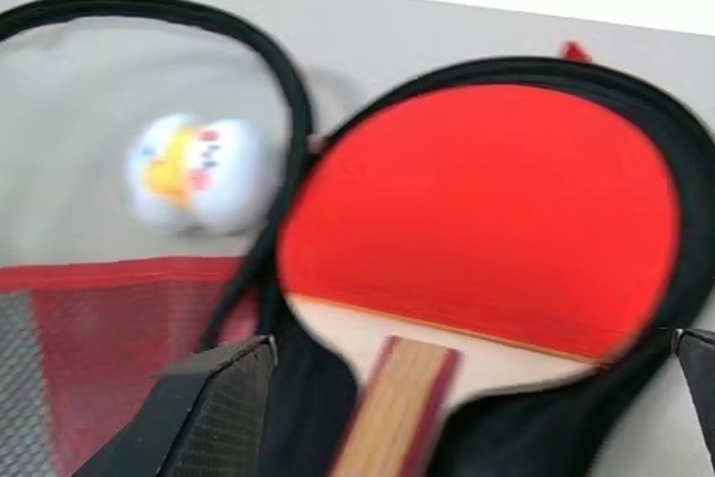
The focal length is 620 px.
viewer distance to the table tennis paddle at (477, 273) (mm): 234
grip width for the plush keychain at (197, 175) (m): 0.062
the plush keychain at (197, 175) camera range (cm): 26.2
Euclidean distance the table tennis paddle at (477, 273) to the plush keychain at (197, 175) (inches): 5.0
